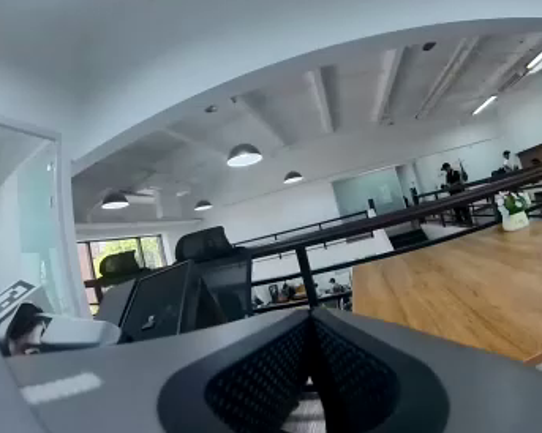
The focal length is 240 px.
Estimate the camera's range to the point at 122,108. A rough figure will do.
approximately 6 ft
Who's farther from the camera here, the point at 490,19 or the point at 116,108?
the point at 116,108
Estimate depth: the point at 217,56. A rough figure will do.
approximately 5 ft
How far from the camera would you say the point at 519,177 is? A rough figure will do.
approximately 3 ft
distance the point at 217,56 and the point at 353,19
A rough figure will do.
approximately 3 ft
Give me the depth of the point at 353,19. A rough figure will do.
approximately 4 ft
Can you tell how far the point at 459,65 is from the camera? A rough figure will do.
approximately 10 ft
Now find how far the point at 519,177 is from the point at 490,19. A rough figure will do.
approximately 4 ft
